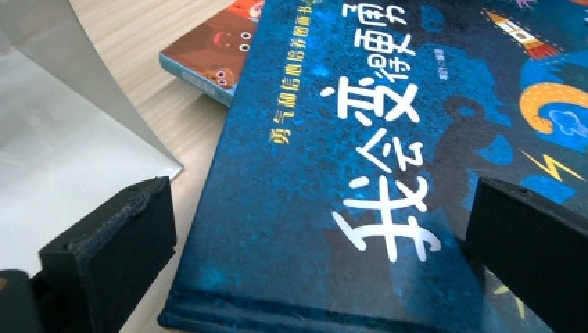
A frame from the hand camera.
Pick the farther one: the spot at [351, 196] or the spot at [260, 77].
Answer: Looks like the spot at [260, 77].
Q: distance between the spot at [436, 92] and the spot at [375, 204]?
Answer: I get 70 millimetres.
Which is closest to the camera between the spot at [436, 92] and the spot at [273, 318]?
Answer: Looks like the spot at [273, 318].
Range to the spot at [375, 204]?
Answer: 90 millimetres, roughly.
Please report the distance between the lens and the spot at [427, 70].
Answer: 138 millimetres from the camera.
